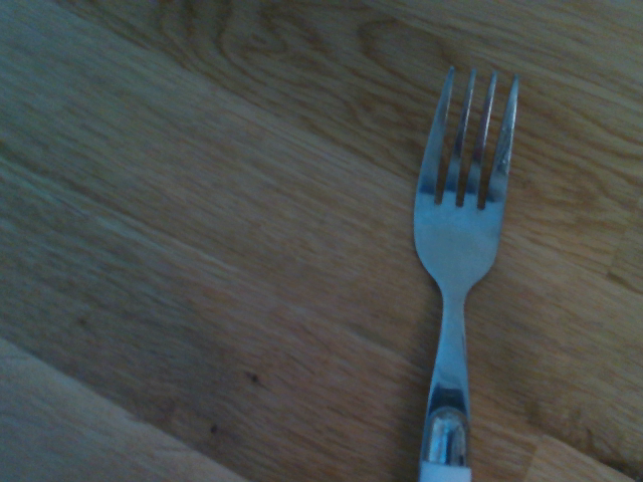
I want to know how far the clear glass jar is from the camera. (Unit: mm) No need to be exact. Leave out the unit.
Not in this picture.
From this vantage point, how far off is the fork? (Unit: mm) No need to be exact. Leave out the unit.
191
